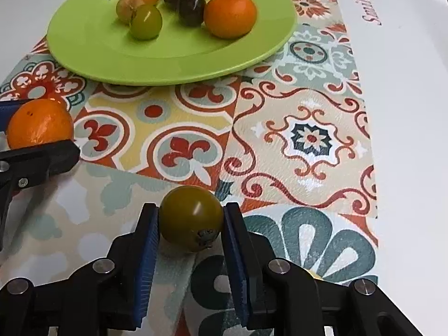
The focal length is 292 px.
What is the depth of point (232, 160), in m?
0.16
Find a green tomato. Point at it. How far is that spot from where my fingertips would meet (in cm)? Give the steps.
Where the fingertips would meet: pixel (193, 212), depth ≈ 12.9 cm
Green tomato: pixel (190, 218), depth ≈ 10.7 cm
Forward = object depth - fingertip depth = 10.7 - 12.9 = -2.2 cm
Right of the fingertips ≈ -0.1 cm
Down from the fingertips ≈ -0.4 cm
Straight-line distance = √(forward² + right² + down²) = √((-2.2)² + (-0.1)² + (-0.4)²) = 2.2 cm
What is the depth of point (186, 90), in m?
0.19
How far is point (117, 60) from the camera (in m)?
0.20
